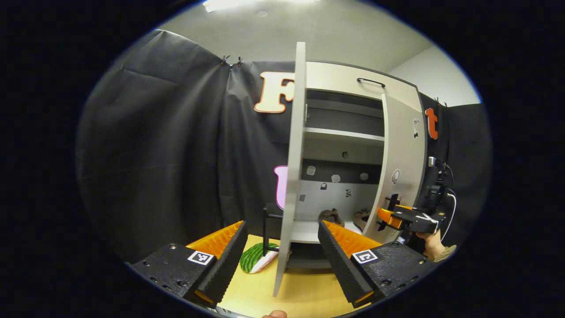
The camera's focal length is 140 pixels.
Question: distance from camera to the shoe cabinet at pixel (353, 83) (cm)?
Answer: It's 36.2 centimetres away.

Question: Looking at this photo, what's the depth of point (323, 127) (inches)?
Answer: 25.0 inches or so.

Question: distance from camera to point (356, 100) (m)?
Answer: 0.408 metres from the camera.

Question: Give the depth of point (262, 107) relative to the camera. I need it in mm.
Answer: Maybe 691 millimetres.

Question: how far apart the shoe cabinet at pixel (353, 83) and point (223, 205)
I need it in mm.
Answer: Best guess: 884 millimetres.

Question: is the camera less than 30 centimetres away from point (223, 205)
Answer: Nope

